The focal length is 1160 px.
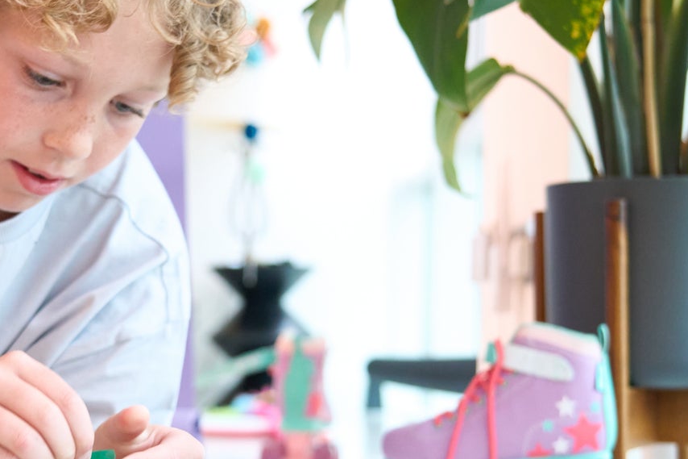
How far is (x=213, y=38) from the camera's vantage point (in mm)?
859

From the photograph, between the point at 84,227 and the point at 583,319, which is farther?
the point at 583,319

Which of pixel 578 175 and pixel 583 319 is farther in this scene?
pixel 578 175

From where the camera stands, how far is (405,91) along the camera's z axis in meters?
3.94

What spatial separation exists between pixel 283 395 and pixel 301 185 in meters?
2.20

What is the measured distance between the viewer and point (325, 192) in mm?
4093

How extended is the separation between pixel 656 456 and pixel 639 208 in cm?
53

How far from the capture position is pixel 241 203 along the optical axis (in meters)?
4.01

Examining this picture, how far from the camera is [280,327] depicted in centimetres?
372

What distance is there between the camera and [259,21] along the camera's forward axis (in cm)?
384

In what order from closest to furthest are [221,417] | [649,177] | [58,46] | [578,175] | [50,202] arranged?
[58,46] → [50,202] → [649,177] → [578,175] → [221,417]

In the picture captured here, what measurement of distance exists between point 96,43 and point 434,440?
591 mm

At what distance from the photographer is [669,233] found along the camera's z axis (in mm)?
1180

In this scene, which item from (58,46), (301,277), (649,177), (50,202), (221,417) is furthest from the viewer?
(301,277)

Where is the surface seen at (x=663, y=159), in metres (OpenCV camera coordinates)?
(0.34, -0.07, 1.26)

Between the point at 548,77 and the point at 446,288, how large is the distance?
2.03m

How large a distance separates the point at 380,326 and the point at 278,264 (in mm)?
686

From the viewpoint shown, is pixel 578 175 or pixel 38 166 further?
pixel 578 175

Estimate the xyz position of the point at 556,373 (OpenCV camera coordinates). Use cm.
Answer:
(20, 14, 114)

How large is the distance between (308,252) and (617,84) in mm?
2853

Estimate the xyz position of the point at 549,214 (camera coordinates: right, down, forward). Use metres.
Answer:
(0.22, -0.02, 1.28)

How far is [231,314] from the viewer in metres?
3.89

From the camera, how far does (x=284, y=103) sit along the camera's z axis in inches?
158
